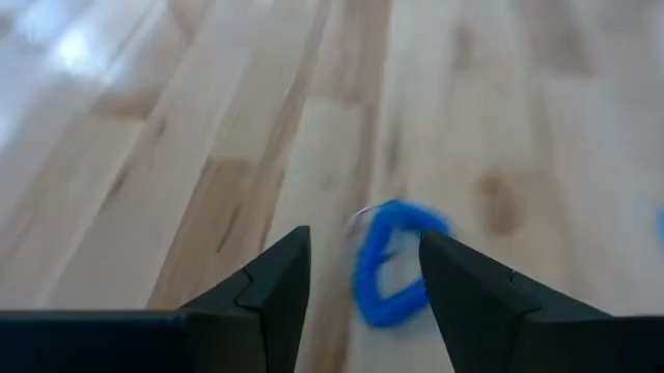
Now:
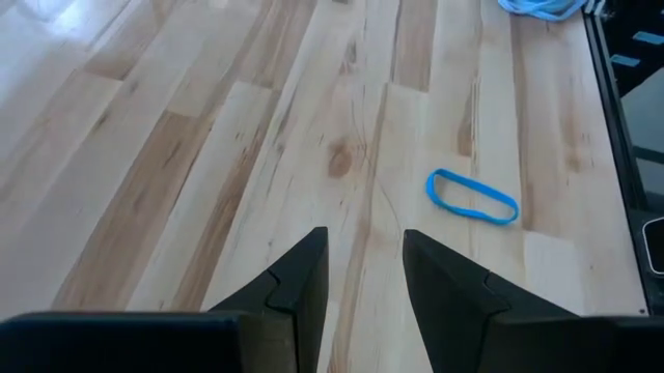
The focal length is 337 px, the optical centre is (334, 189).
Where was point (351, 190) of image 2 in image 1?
[539, 256]
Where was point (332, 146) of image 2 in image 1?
[483, 181]
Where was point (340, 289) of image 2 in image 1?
out of view
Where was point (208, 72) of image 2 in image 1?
[264, 91]
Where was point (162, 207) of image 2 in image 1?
hidden
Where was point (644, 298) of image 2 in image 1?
out of view
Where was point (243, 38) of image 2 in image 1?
[305, 40]
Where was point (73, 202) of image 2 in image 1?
hidden
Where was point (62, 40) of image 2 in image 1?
[62, 76]
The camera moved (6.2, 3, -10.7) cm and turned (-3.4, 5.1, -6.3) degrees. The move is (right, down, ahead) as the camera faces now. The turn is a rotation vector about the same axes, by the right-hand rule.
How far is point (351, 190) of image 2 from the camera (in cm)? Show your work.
In image 1: (539, 256)
Lens distortion: small
With the camera's turn undone = (539, 256) rotated by (3.4, -5.1, 6.3) degrees = (491, 252)
Shift in x = 491 - 351 = 140 px
Pixels from centre = 491 - 334 = 157 px
Depth = (focal length × move right - pixels from centre × move ahead) / shift = (337 × 6.2 - 157 × (-10.7)) / 140 = (2089.4 - (-1679.9)) / 140 = 3769.3 / 140 = 26.9 cm
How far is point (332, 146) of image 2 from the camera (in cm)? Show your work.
In image 1: (483, 181)
Lens distortion: small
With the camera's turn undone = (483, 181) rotated by (3.4, -5.1, 6.3) degrees = (450, 176)
Shift in x = 450 - 332 = 118 px
Pixels from centre = 450 - 334 = 116 px
Depth = (focal length × move right - pixels from centre × move ahead) / shift = (337 × 6.2 - 116 × (-10.7)) / 118 = (2089.4 - (-1241.2)) / 118 = 3330.6 / 118 = 28.2 cm
